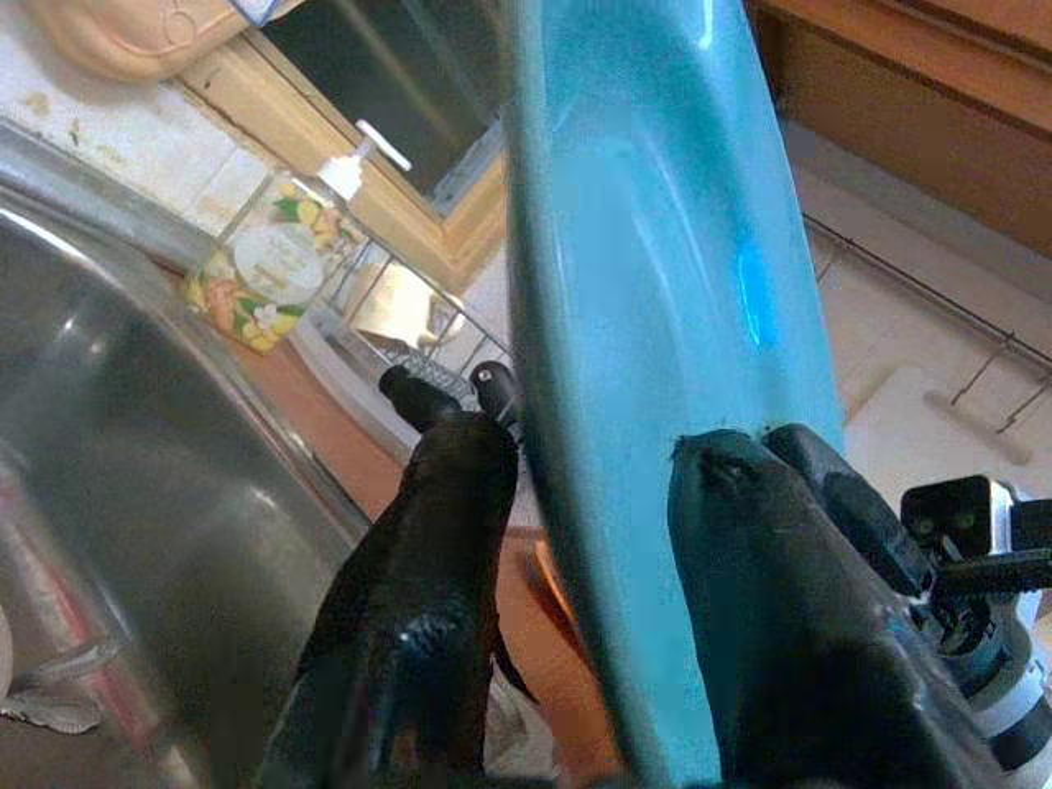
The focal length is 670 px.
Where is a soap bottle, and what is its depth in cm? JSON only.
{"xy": [263, 263], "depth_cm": 46.4}
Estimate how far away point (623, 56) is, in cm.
16.6
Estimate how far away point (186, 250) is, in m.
0.500
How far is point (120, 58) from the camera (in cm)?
41.5
